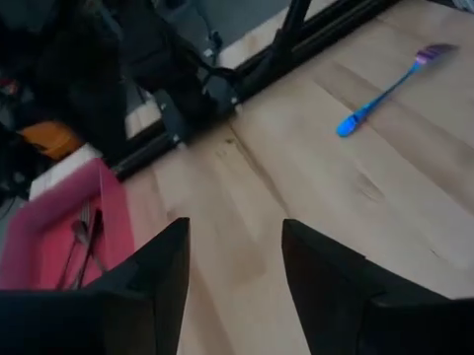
- I need to line up with the slim utensil @ (429, 54). How far sideways in mm?
- 246 mm to the right.
- Determine if the end effector, advanced 460 mm along its pointing direction, would still be short of the slim utensil @ (429, 54). True or false?
- False.
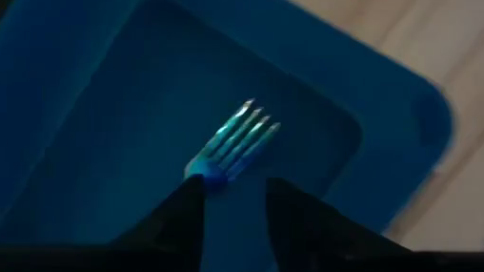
- Determine if the end effector, advanced 30 mm along its pointing direction, would still be short of the iridescent fork. True or false?
- True.
